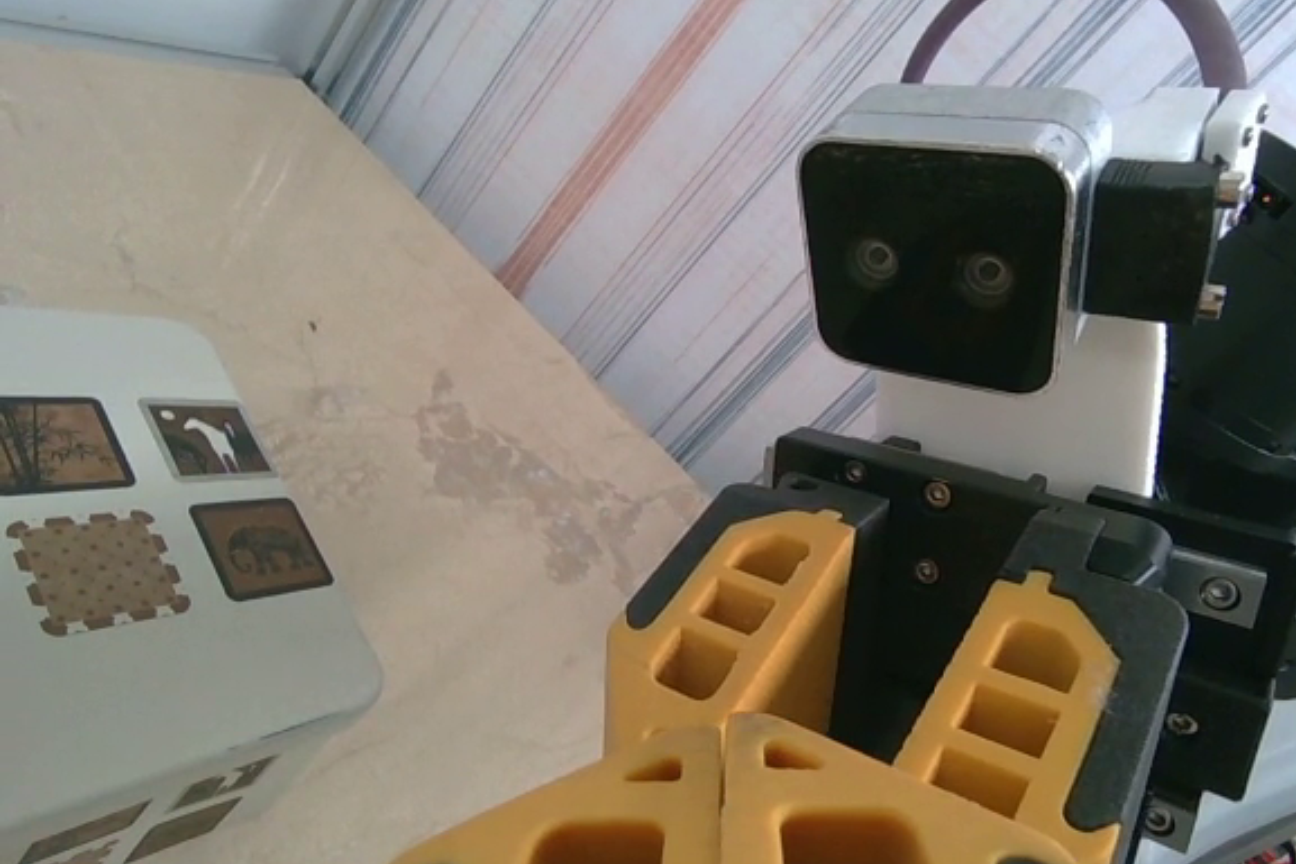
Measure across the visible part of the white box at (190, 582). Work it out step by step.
Physical size ≈ 18.6 cm
Endpoints: (190, 331), (190, 838)
Apparent size = 838 − 331 = 507 px
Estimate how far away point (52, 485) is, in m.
0.263
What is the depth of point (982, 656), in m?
0.099
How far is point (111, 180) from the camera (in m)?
0.498
